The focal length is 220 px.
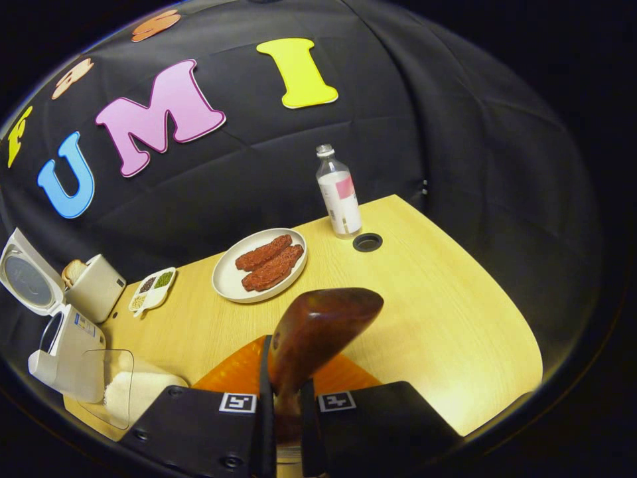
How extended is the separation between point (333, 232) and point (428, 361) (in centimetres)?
33.3

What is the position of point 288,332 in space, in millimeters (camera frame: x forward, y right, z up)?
(66, -9, -36)

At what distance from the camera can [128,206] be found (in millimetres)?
455

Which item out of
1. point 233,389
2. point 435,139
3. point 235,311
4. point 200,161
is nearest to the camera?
point 233,389

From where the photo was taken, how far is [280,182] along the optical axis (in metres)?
0.570

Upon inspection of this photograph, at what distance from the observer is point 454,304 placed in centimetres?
22.4

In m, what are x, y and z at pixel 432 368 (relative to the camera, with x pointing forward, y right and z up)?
(0.165, 0.133, -0.155)

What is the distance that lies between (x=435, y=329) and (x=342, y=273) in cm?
18.1

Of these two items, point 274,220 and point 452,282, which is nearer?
point 452,282

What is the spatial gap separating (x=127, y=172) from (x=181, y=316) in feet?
1.639

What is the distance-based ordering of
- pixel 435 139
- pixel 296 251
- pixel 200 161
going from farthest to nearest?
pixel 435 139
pixel 200 161
pixel 296 251

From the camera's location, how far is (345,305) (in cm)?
6.7

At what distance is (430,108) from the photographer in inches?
18.27

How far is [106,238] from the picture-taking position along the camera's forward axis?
1.530ft

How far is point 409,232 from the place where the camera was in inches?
14.77

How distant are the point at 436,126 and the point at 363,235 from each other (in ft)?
1.606

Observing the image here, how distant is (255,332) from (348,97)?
2.208 ft

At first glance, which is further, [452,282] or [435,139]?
[435,139]

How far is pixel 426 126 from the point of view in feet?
1.723

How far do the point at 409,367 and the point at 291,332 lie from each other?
202 mm

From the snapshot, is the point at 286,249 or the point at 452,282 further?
the point at 286,249

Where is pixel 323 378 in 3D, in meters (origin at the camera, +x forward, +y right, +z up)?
(0.084, 0.006, -0.077)

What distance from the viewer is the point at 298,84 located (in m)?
0.428
